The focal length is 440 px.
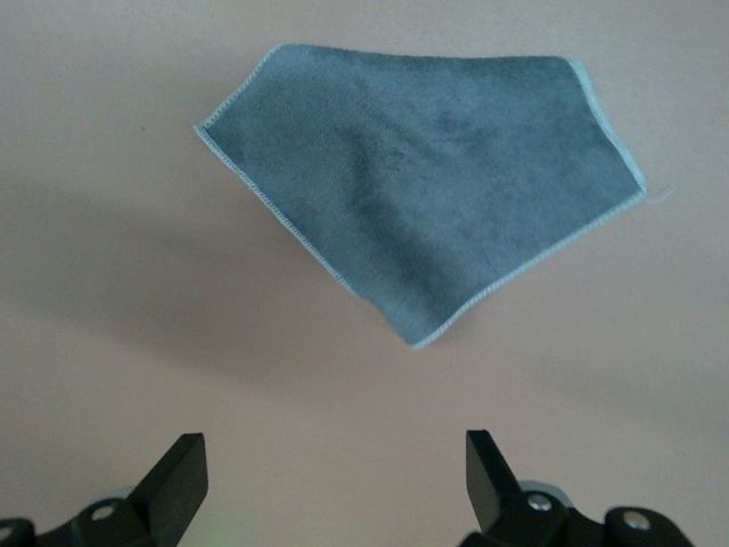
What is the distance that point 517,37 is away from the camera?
11.13 inches

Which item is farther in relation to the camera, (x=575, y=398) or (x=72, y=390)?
(x=72, y=390)

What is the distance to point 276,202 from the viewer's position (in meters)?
0.34

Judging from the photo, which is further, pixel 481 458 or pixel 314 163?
pixel 314 163

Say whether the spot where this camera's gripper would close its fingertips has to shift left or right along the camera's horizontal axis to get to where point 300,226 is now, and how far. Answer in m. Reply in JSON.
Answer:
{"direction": "left", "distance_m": 0.042}

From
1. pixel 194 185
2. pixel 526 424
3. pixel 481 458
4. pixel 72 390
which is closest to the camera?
pixel 481 458

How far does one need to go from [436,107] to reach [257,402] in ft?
0.99

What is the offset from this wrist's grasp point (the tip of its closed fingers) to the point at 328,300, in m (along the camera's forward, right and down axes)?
(0.203, -0.021, -0.039)

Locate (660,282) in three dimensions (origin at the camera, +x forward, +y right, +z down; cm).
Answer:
(32.2, 21.6, 0.5)

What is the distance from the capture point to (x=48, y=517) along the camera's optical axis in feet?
1.70

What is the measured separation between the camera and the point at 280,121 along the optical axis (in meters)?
0.32

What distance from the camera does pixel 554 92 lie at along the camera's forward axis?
290 millimetres

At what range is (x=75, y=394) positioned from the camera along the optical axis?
446 mm

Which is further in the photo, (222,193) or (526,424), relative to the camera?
(526,424)

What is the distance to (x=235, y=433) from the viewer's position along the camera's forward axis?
432mm

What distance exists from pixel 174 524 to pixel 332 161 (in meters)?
0.26

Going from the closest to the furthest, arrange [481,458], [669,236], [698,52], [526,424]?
[481,458], [698,52], [669,236], [526,424]

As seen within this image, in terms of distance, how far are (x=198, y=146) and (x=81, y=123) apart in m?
0.10

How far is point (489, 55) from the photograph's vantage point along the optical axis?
0.29 meters

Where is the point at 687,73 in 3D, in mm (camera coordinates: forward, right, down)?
(276, 202, -127)

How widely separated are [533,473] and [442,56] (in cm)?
35.6

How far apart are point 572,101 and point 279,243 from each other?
0.23 metres

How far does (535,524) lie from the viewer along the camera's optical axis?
96 millimetres

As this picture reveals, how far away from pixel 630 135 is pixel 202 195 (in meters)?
0.32

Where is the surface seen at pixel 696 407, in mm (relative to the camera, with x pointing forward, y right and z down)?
(351, 265, 106)

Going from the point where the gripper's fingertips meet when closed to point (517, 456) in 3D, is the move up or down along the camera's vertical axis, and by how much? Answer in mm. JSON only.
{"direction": "down", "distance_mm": 102}

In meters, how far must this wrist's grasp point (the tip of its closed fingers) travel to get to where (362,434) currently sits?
0.26
